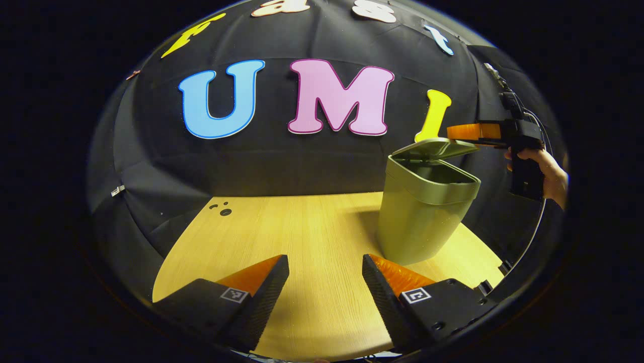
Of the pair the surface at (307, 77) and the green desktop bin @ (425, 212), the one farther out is the surface at (307, 77).
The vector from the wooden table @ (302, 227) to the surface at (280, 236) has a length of 8.7cm.
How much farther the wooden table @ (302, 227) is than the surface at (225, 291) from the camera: 47.7cm.
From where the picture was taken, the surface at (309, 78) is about 38.3cm away.
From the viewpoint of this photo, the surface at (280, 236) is 49.3cm away.
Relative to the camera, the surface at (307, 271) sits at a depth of 36.7cm.
